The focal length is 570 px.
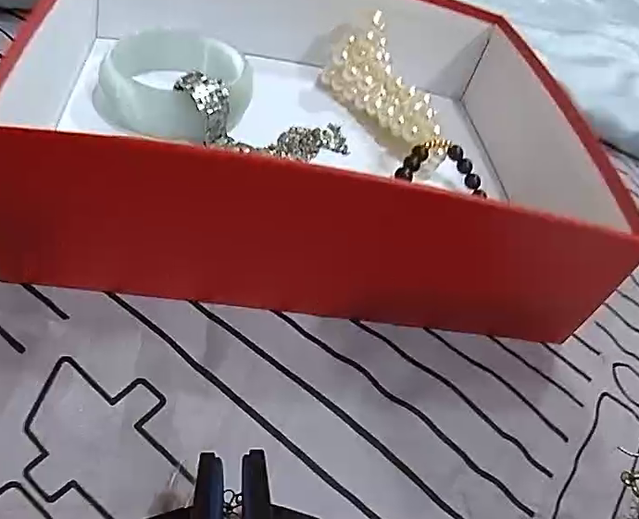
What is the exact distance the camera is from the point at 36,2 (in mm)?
270

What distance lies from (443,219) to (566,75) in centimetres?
25.9

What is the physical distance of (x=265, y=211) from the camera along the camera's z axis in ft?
0.52

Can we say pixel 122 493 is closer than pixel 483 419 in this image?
Yes

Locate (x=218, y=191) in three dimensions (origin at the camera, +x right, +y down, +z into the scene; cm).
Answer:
(-2.7, -1.8, 15.1)

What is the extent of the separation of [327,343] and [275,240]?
45mm

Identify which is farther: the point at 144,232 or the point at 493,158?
the point at 493,158

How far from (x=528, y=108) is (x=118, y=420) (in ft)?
0.79

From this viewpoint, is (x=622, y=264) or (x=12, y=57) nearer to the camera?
(x=12, y=57)

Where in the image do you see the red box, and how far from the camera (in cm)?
(287, 248), 17.1 cm

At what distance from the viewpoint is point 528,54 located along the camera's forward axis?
27.6cm

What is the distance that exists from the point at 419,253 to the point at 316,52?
180 mm

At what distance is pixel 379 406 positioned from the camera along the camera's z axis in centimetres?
18.3

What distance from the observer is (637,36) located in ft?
1.91

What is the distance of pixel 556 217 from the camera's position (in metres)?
0.17

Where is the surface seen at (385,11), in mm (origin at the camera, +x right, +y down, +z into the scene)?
(40, -139, 297)

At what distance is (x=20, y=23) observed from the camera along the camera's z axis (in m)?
0.27

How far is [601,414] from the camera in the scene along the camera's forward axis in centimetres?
21.1
